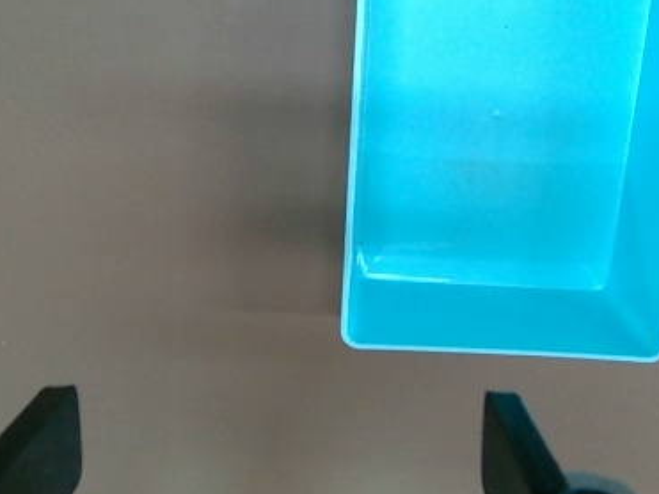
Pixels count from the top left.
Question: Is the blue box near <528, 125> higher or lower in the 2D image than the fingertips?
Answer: higher

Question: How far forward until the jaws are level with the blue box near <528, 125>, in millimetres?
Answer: 406 mm

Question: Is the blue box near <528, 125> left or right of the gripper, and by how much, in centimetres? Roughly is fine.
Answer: right 17 cm

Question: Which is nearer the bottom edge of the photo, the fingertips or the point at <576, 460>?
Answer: the point at <576, 460>

